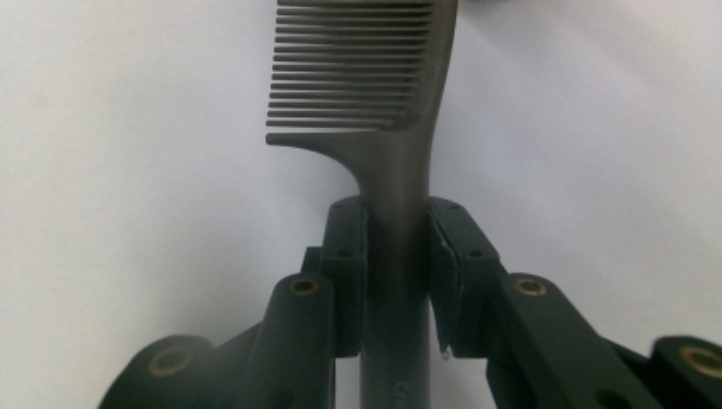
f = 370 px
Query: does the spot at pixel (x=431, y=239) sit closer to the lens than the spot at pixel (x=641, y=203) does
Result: yep
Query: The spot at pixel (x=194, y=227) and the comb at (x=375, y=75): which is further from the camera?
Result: the spot at pixel (x=194, y=227)
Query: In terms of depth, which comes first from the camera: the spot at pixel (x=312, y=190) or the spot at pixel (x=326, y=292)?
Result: the spot at pixel (x=326, y=292)
